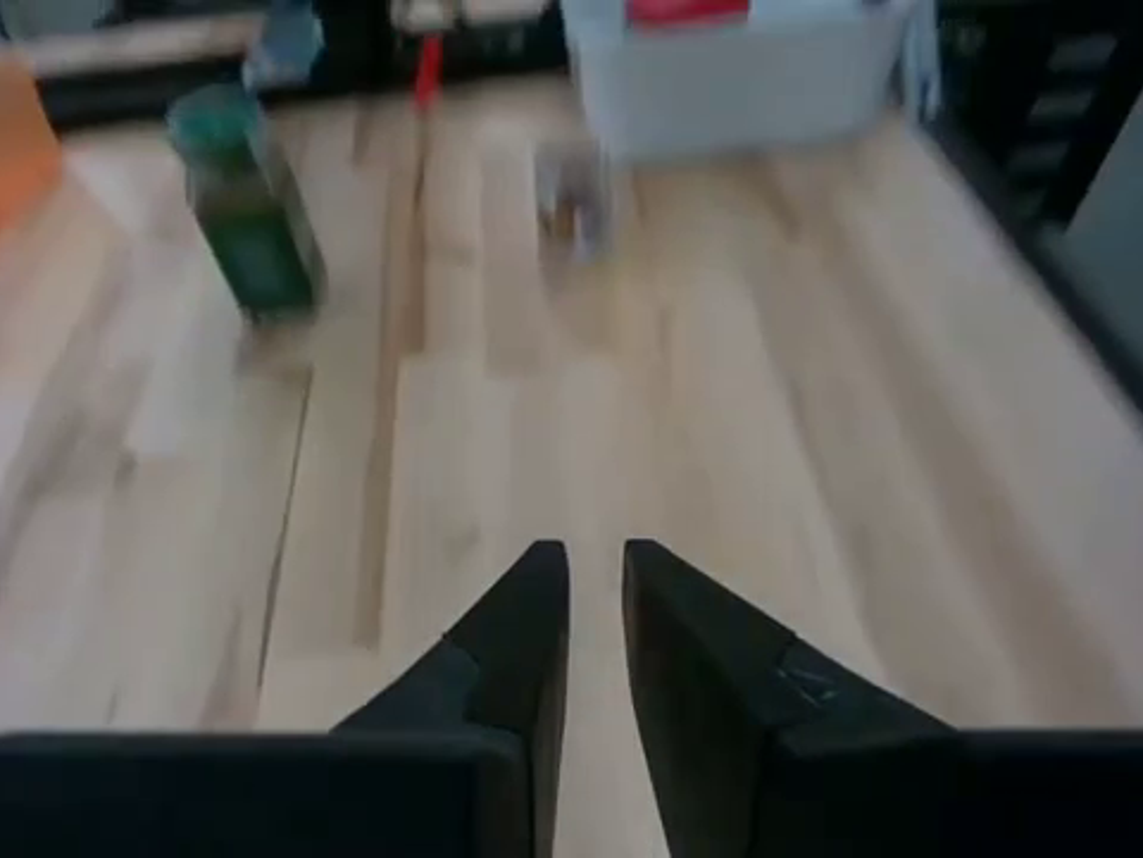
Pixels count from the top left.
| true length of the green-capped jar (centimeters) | 11 |
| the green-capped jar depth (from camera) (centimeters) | 36 |
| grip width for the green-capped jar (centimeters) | 5 |
